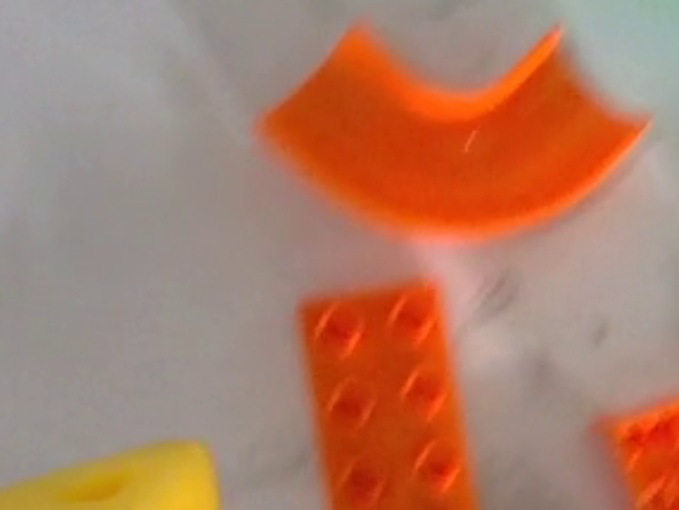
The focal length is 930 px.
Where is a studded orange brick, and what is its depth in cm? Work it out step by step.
Location: (378, 354)
Edge pixels: (322, 446), (458, 424)
Apparent size = sqrt((458 - 322)**2 + (446 - 424)**2) = 138 px
Actual size ~ 2.9 cm
Distance = focal length * actual size / apparent size = 930 * 2.9 / 138 = 19.5 cm
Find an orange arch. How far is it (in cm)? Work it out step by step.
Location: (414, 153)
Edge pixels: (262, 126), (637, 136)
Apparent size = sqrt((637 - 262)**2 + (136 - 126)**2) = 375 px
Actual size ~ 8.4 cm
Distance = focal length * actual size / apparent size = 930 * 8.4 / 375 = 20.8 cm
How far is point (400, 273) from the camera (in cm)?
21.6
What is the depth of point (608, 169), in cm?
21.0
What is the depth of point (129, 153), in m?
0.208
